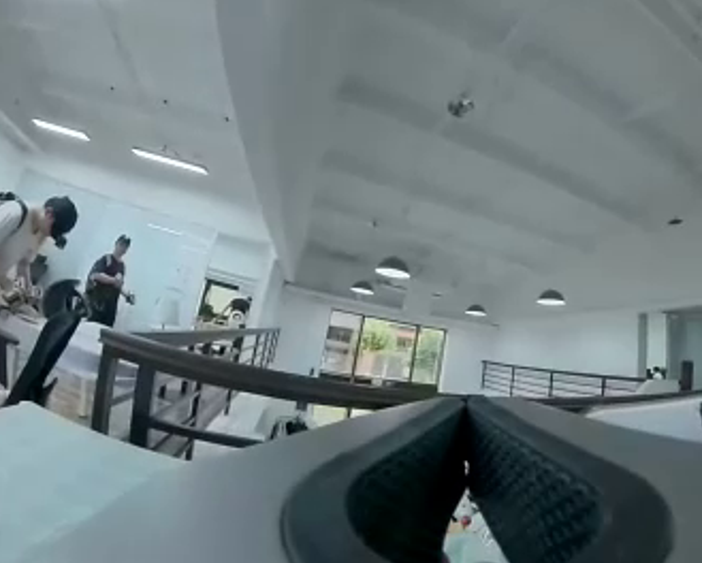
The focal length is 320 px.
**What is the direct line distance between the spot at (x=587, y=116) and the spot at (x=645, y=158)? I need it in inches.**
Roughly 43.3 in in a straight line.

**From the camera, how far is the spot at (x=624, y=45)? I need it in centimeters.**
It's roughly 150.0 cm from the lens.

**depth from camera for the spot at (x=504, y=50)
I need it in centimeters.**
205.1 cm or so.

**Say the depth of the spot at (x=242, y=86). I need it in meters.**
Estimated at 1.442 m.

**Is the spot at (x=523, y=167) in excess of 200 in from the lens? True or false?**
false

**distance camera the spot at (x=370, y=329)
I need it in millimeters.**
7071 mm or so.

